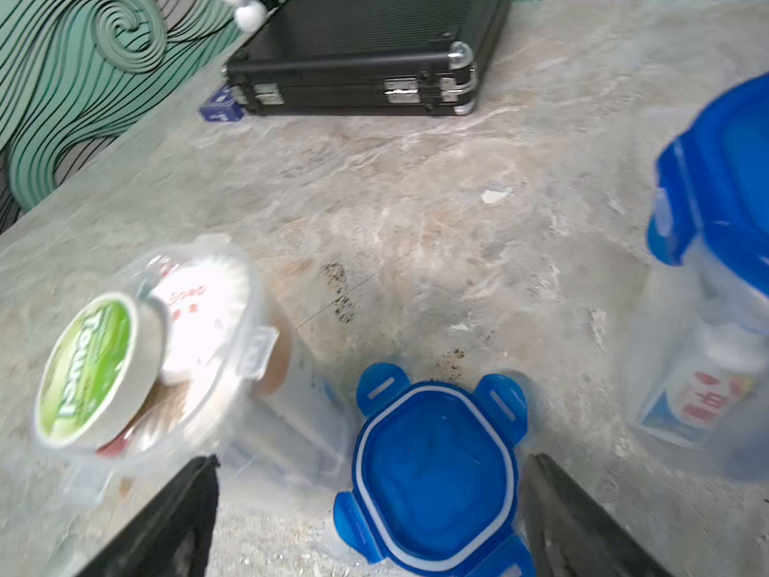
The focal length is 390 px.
The distance from the fingertips to the green-labelled Towel packet at x=91, y=368 is 9 centimetres.
In the plane normal to the approach direction, the tool must move to align with the round white packet at x=203, y=303 by 6 centimetres to the left and 1 centimetre up.
Counting only the direction the gripper points, the round white packet at x=203, y=303 is ahead of the jaw tips by 5 centimetres.
The loose blue lid at x=434, y=469 lies roughly 14 centimetres from the fingertips.
